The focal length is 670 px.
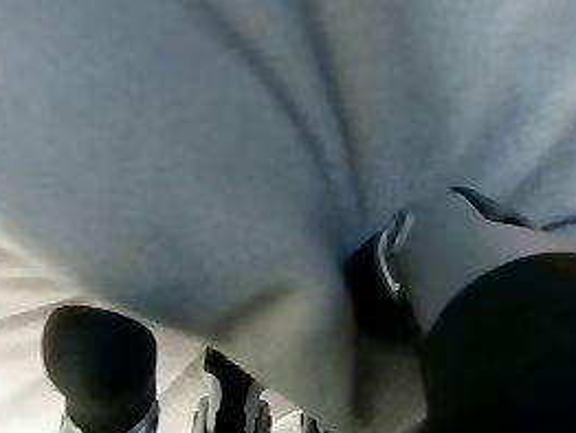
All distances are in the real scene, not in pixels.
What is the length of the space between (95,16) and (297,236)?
0.04 m

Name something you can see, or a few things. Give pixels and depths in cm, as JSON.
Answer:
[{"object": "cushion", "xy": [23, 25], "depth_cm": 8.4}]

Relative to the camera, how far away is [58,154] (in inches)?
3.36

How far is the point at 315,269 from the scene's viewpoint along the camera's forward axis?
0.09 metres

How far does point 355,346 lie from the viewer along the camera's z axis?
95mm

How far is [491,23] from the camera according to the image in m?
0.10

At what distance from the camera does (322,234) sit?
94 mm

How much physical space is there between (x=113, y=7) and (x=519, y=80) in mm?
60

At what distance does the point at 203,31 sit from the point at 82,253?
3.3cm

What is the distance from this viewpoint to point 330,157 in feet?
0.32

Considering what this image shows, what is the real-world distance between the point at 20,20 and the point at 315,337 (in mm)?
54

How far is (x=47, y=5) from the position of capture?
0.08 meters

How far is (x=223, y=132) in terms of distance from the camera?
90 millimetres

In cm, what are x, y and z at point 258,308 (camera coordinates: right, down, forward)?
(-0.4, 1.2, 9.0)

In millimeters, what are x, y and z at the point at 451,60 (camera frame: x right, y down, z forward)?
(24, -22, 99)
